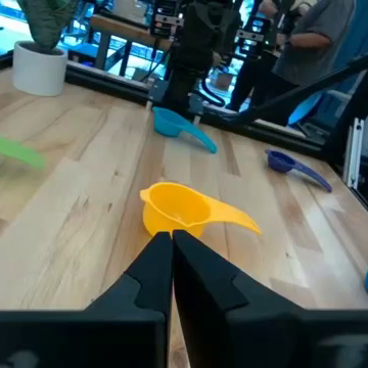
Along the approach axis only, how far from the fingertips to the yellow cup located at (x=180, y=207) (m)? 0.236 meters
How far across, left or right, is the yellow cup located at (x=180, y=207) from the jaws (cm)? 3.3 centimeters to the right
